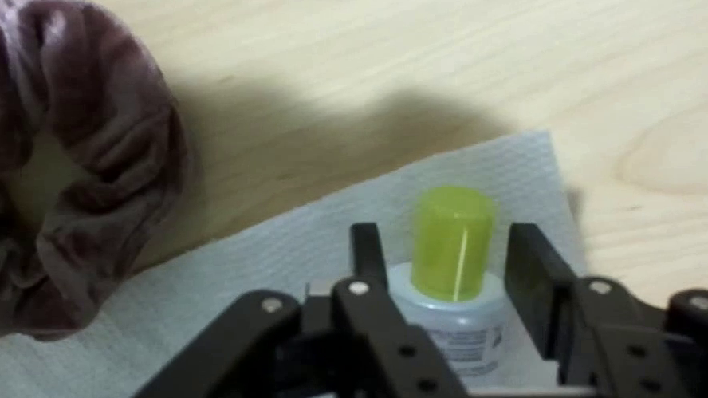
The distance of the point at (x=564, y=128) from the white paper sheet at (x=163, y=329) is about 15 cm.
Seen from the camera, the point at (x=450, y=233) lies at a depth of 16 cm.
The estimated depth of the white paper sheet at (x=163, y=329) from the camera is 20 cm.
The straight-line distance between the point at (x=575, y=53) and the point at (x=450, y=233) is 7 cm.
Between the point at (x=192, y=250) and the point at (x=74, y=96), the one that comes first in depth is the point at (x=74, y=96).
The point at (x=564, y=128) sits 18 cm from the camera.
